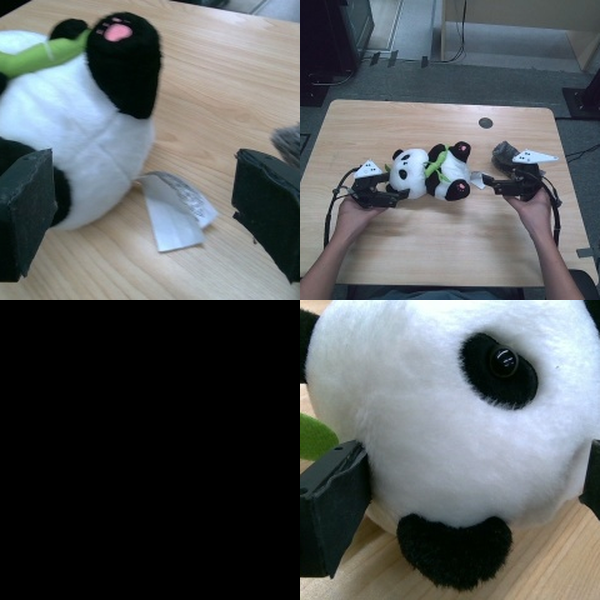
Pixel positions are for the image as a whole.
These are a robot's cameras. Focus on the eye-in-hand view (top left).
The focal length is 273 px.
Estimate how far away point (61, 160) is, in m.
0.164
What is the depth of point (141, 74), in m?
0.162
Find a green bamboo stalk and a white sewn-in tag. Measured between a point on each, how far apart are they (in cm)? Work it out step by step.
Green bamboo stalk: at (8, 56), depth ≈ 18.1 cm
White sewn-in tag: at (176, 213), depth ≈ 21.1 cm
Difference in the image plane ≈ 16.3 cm
Depth difference = 21.1 - 18.1 = 3.0 cm
Distance = √(difference in the image plane² + depth difference²) = √(16.3² + 3.0²) = 16.6 cm
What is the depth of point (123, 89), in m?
0.166
